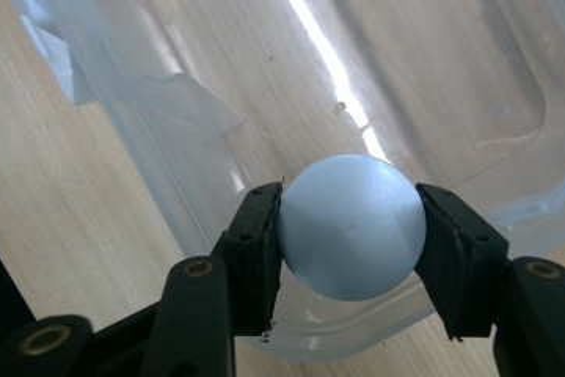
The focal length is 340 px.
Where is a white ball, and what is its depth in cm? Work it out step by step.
Location: (352, 212)
Edges: (344, 156), (360, 298)
Apparent size = sqrt((360 - 344)^2 + (298 - 156)^2) = 143 px
Real size: about 3.6 cm
Distance = focal length * real size / apparent size = 340 * 3.6 / 143 = 8.6 cm
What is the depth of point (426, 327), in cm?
20.2
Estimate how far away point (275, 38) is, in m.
0.20
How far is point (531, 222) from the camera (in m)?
0.20
